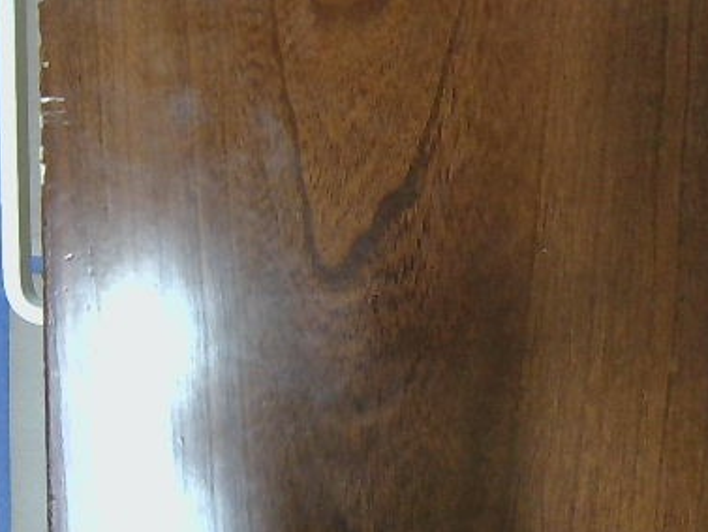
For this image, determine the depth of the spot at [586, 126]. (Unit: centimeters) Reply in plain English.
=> The spot at [586, 126] appears at a camera distance of 30 cm.
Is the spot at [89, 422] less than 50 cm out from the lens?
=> yes
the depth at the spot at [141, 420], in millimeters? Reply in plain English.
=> The estimated depth of the spot at [141, 420] from the camera is 311 mm.
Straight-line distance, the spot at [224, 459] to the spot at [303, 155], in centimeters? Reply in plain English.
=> The Euclidean distance from the spot at [224, 459] to the spot at [303, 155] measures 11 cm.
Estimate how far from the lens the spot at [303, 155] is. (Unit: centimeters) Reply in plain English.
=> The range from the camera to the spot at [303, 155] is 30 cm.
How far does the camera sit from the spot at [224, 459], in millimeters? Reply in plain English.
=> From where the picture was taken, the spot at [224, 459] is about 312 mm away.
